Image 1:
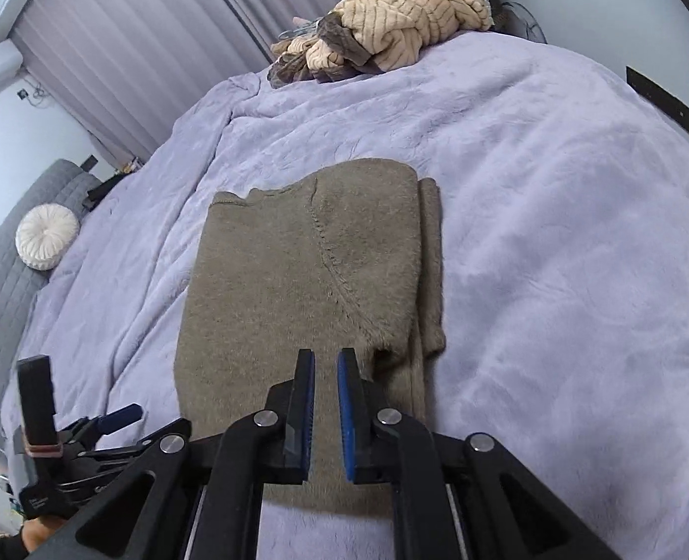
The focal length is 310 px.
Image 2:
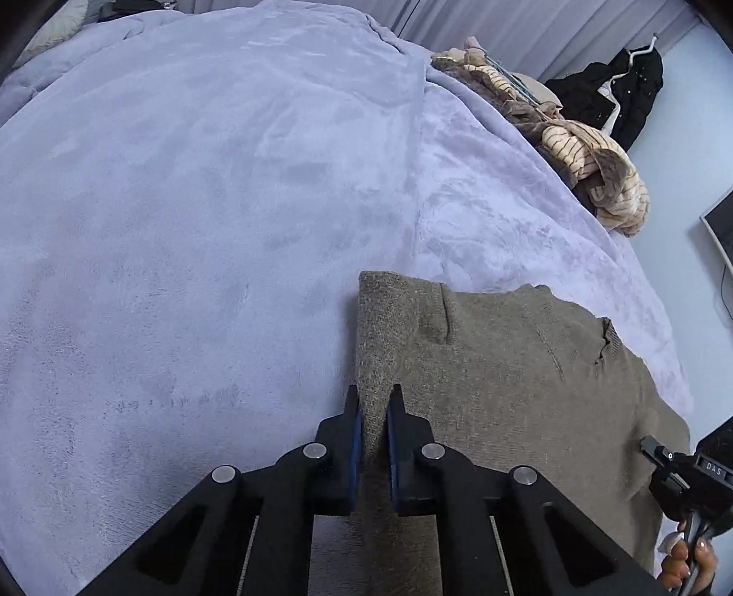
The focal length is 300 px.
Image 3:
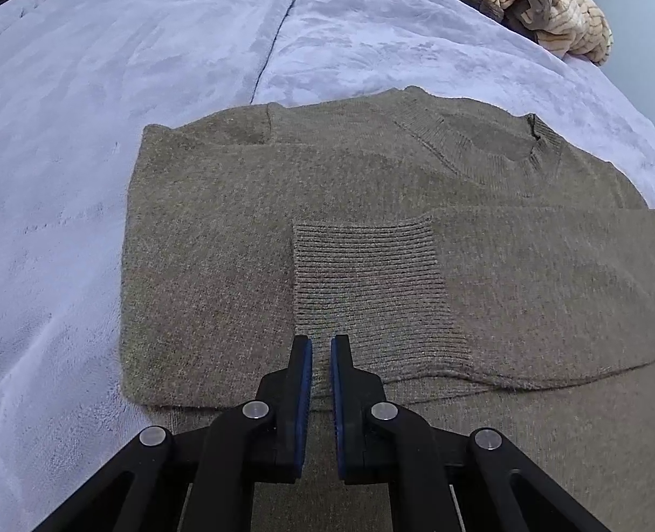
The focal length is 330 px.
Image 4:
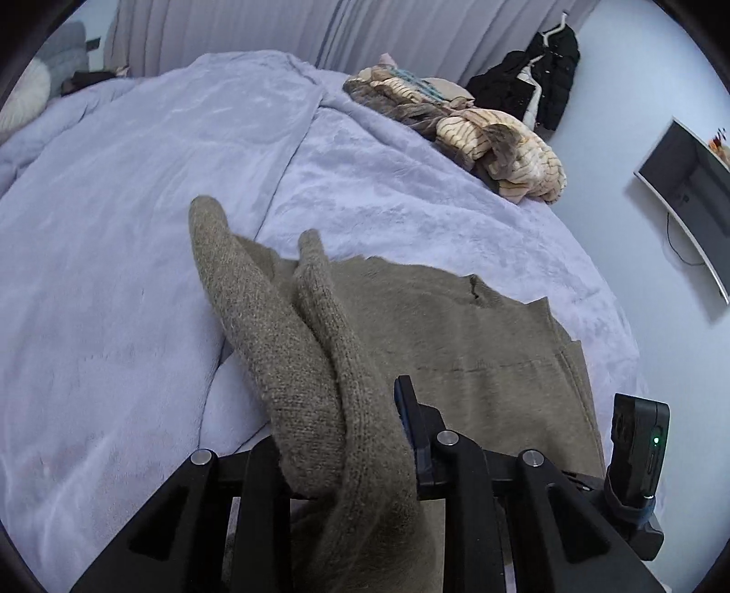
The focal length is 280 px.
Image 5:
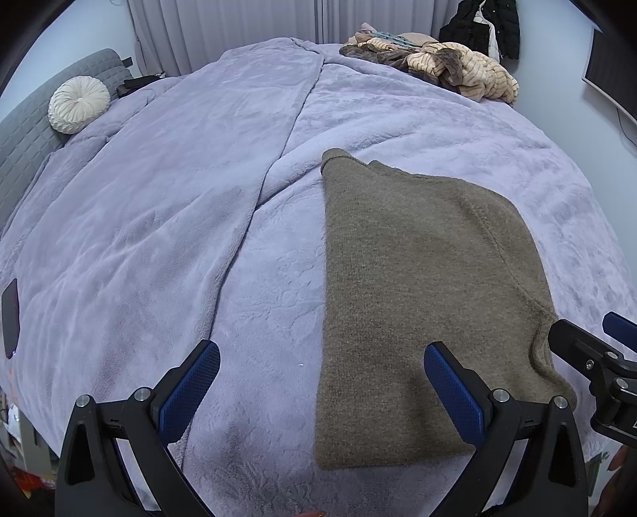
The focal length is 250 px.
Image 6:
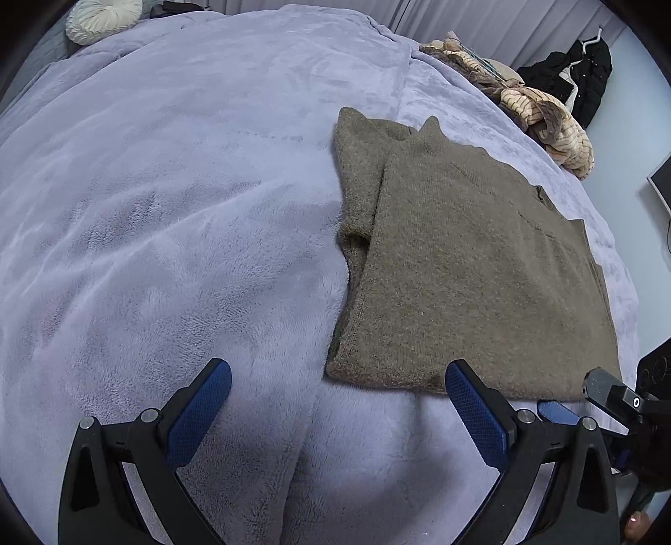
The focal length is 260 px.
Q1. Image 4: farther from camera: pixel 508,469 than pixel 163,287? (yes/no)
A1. No

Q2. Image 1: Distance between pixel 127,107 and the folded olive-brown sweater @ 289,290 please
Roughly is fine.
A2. Around 215 cm

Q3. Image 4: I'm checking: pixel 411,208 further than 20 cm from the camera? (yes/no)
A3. Yes

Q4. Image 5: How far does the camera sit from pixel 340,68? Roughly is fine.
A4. Around 54 cm

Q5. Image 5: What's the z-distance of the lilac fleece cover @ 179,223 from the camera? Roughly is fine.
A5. Around 24 cm

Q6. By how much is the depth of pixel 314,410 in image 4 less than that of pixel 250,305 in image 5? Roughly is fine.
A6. 12 cm

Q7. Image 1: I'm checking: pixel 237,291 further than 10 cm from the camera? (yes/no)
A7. Yes

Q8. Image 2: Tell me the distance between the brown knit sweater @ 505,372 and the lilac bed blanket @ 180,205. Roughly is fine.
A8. Around 21 cm

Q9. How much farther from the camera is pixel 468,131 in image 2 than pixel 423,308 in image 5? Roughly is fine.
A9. 21 cm

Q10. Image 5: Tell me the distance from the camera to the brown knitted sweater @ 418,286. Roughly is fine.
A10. Around 16 cm

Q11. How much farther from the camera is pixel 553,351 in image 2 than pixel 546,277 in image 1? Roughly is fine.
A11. 3 cm

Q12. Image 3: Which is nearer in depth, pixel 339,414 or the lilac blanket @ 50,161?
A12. Pixel 339,414

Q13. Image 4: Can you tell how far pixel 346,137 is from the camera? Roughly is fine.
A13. Around 43 cm

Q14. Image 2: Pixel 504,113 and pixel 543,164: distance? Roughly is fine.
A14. Around 19 cm

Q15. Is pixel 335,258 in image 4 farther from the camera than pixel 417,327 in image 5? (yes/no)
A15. Yes

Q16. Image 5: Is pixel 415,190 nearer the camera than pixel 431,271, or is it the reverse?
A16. Pixel 431,271

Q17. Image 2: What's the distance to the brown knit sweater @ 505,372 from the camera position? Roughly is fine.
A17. Around 16 cm

